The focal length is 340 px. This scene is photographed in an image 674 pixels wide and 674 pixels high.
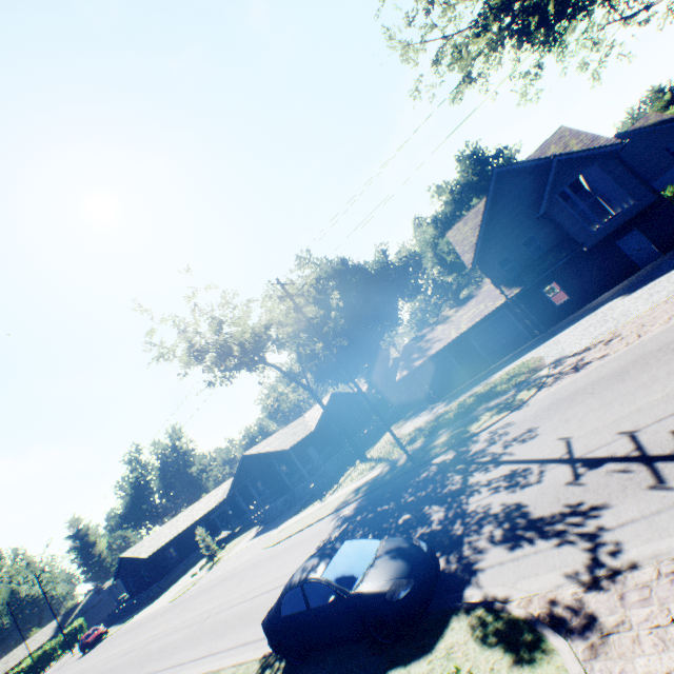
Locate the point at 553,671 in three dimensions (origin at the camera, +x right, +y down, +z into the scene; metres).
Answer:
(2.66, 4.12, 4.15)

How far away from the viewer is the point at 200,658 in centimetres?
1284

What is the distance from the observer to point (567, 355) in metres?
15.7

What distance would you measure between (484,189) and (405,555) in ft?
216

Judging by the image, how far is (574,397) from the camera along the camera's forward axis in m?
11.0

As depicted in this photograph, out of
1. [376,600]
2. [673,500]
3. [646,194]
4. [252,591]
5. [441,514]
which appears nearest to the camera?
[673,500]

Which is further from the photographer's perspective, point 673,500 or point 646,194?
point 646,194

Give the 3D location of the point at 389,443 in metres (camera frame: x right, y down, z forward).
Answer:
(4.03, 8.27, 26.08)

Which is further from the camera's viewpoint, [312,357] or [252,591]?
[312,357]

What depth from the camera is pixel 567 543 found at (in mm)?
5871

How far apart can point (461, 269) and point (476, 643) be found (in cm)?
6231

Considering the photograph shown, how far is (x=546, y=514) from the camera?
22.7 ft

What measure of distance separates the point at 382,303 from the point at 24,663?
79.7 m

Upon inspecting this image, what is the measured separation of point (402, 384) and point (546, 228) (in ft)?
108

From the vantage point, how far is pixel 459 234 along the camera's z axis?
1150 inches

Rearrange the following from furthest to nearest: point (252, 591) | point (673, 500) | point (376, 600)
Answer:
1. point (252, 591)
2. point (376, 600)
3. point (673, 500)

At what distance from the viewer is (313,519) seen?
20.3m

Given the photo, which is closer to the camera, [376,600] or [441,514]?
[376,600]

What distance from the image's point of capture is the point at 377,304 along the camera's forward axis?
187 ft

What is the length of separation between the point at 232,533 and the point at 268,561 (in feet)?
82.1

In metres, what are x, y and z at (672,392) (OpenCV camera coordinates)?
(7.69, 1.27, 7.73)

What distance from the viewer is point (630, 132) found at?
140 feet

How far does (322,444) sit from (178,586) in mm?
21327
